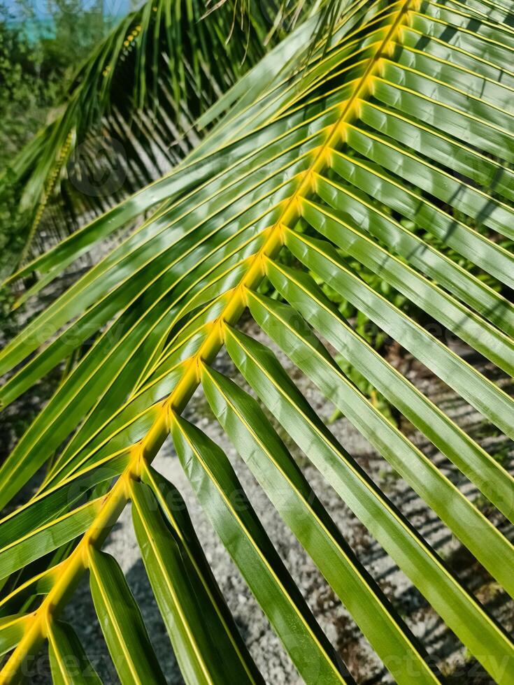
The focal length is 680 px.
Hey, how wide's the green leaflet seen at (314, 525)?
4 cm
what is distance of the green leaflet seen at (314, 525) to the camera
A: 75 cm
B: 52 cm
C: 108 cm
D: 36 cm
A
